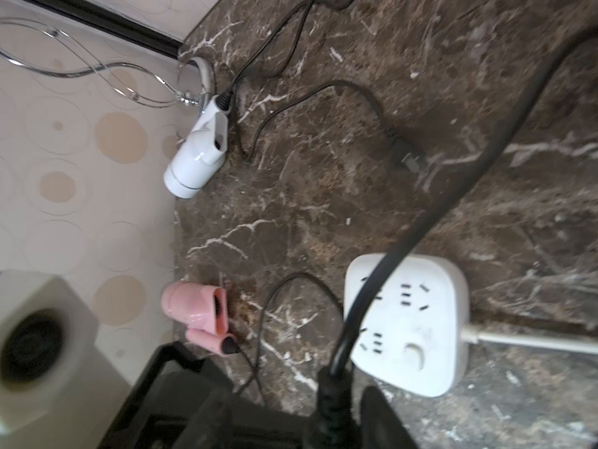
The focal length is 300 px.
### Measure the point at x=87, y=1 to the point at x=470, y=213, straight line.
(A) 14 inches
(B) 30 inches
B

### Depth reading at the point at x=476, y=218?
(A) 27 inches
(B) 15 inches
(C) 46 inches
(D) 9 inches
D

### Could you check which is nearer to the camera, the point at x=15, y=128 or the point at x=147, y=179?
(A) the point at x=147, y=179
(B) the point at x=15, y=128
B

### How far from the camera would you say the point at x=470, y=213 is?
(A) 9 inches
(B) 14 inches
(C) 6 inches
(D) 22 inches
A

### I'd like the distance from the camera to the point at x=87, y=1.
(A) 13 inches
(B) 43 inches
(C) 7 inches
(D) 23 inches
D

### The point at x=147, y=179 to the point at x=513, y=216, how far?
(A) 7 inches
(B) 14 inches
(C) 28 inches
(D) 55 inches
C

